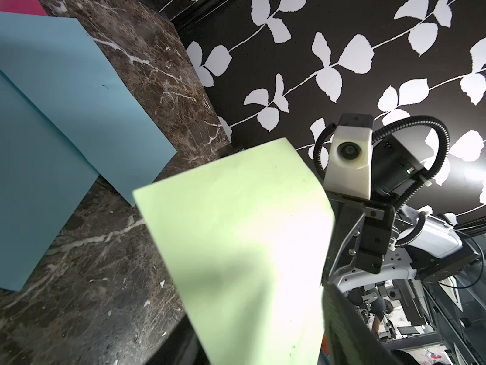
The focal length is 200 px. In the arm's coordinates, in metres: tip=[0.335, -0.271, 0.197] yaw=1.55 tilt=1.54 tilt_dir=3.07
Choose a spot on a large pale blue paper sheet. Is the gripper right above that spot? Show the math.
Large pale blue paper sheet: at (44, 51)
Spot straight below the gripper: below the picture
Offset right in the picture ≈ -0.199 m
Offset up in the picture ≈ 0.208 m
Picture right, in the arm's axes = (cos(yaw), sin(yaw)) = (cos(1.55), sin(1.55)) = (0.021, 1.000)
Picture up, in the arm's axes = (-sin(yaw), cos(yaw)) = (-1.000, 0.021)
Move = offset right × picture right + offset up × picture up = -0.199 × (0.021, 1.000) + 0.208 × (-1.000, 0.021) = (-0.212, -0.195) m
Goal = tip + move = (0.335, -0.271) + (-0.212, -0.195) = (0.123, -0.466) m
Distance to move = √((-0.212)² + (-0.195)²) = 0.288 m
Lined up (within 0.02 m)? 0.288 ≥ 0.02, so no
